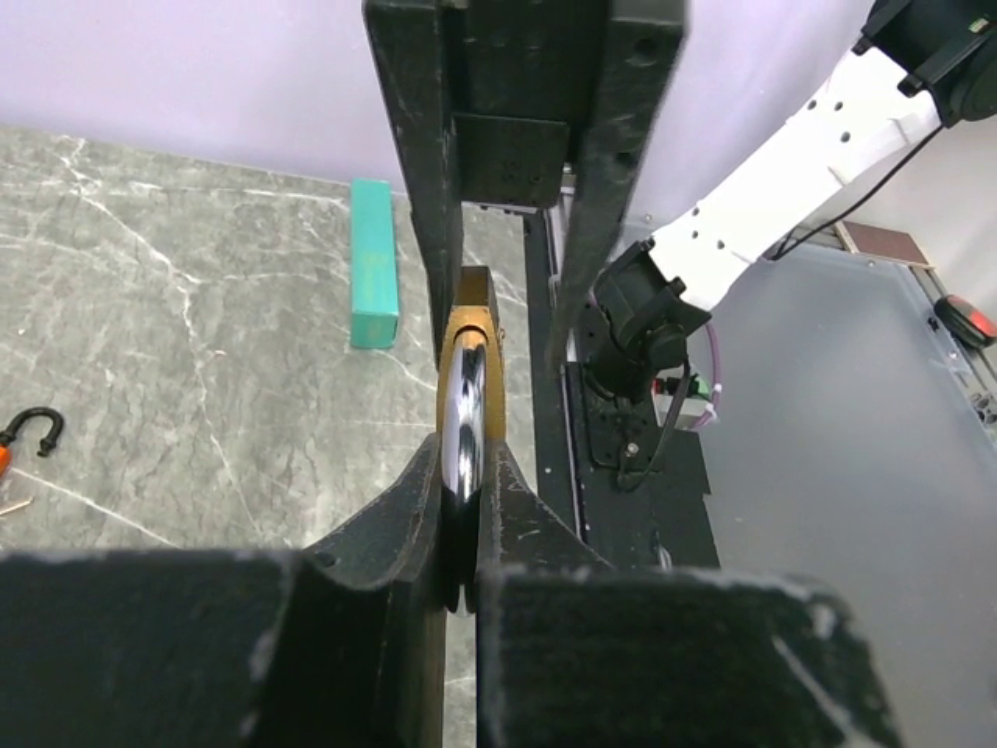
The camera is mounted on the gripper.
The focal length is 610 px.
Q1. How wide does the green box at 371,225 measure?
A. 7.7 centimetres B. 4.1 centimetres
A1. B.

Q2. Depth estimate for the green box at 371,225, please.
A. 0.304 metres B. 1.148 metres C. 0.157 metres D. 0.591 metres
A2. D.

